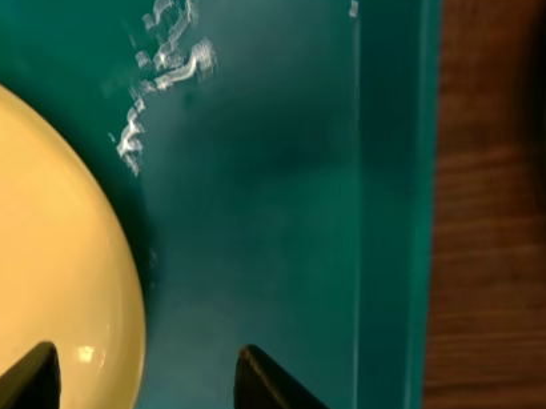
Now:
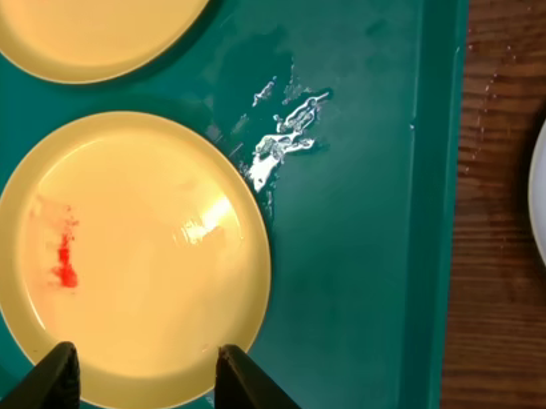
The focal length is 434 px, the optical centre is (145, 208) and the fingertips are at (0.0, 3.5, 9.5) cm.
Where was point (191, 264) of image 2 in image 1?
[31, 262]
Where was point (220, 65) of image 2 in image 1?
out of view
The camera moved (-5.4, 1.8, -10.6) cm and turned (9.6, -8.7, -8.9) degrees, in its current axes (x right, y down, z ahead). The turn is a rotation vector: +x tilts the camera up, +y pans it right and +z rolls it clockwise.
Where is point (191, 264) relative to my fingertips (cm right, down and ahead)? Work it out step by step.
In image 1: (31, 262)
Lens distortion: small
Corrected for the turn = (31, 262) rotated by (-9.6, 8.7, 8.9) degrees = (84, 322)
Shift in x = 84 - 191 = -107 px
Pixels from centre = 84 - 145 = -61 px
Depth = (focal length · move right - pixels from centre · move ahead) / shift = (434 · (-5.4) - (-61) · (-10.6)) / (-107) = (-2343.6 - 646.6) / (-107) = -2990.2 / (-107) = 27.9 cm
Right of the camera = (x - centre x) · depth / focal length = (191 - 145) · 27.9 / 434 = 3.0 cm
Down from the camera = (y - centre y) · depth / focal length = (264 - 208) · 27.9 / 434 = 3.6 cm
Offset = (right, down, depth) - fingertips = (3.0, 3.6, 27.9) - (0.0, 3.5, 9.5) = (3.0, 0.1, 18.4) cm
Between the fingers? no
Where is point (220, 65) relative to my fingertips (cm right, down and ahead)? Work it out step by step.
In image 1: out of view, so can't triangulate
Estimated depth ≈ 26.6 cm
Right of the camera = (x - centre x) · depth / focal length = (220 - 145) · 26.6 / 434 = 4.6 cm
Down from the camera = (y - centre y) · depth / focal length = (65 - 208) · 26.6 / 434 = -8.8 cm
Offset = (right, down, depth) - fingertips = (4.6, -8.8, 26.6) - (0.0, 3.5, 9.5) = (4.6, -12.3, 17.1) cm
Between the fingers? no
